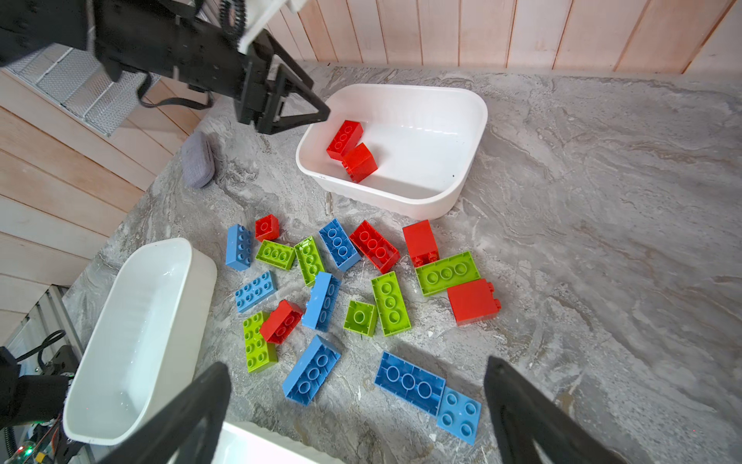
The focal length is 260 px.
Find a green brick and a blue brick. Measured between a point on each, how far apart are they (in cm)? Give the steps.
Green brick: pixel (452, 271), depth ≈ 28.9 cm
Blue brick: pixel (320, 356), depth ≈ 28.9 cm
Gap across the image ≈ 17.1 cm
Depth gap = 28.9 - 28.9 = 0.0 cm
Straight-line distance = √(gap across the image² + depth gap²) = √(17.1² + 0.0²) = 17.1 cm
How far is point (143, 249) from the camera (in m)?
0.43
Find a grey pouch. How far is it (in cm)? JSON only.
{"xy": [197, 157], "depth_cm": 55.6}
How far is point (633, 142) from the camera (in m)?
0.29
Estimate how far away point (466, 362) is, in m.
0.26
